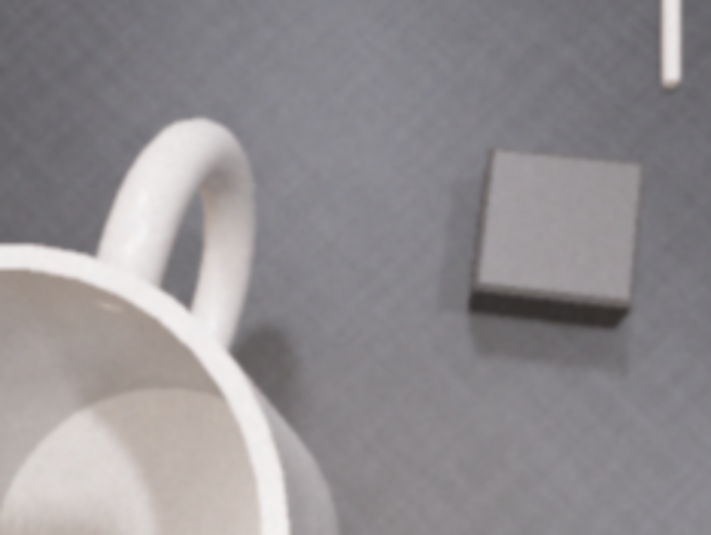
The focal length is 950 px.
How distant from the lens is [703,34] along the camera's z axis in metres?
0.23

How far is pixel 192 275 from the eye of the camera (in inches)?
8.70

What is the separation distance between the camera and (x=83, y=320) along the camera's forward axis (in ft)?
0.50

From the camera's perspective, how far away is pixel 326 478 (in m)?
0.20

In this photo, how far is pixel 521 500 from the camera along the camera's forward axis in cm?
20.0

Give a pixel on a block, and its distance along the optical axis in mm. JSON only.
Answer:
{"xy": [557, 238], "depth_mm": 198}
